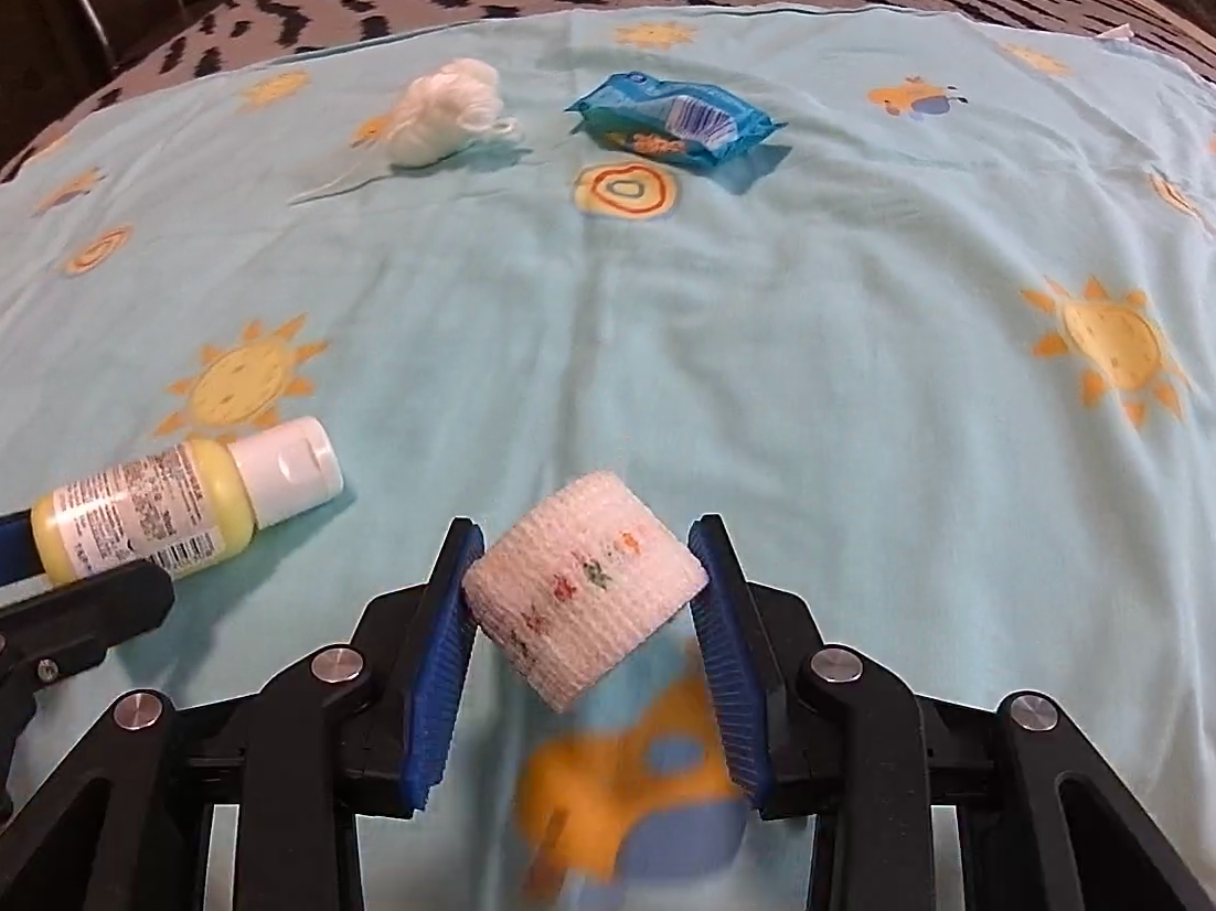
[INFO] the white bandage roll span across (cm): 3
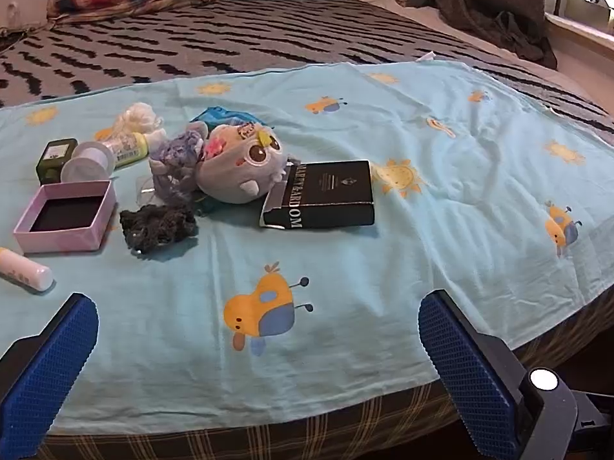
[INFO] the plush toy span across (cm): 7
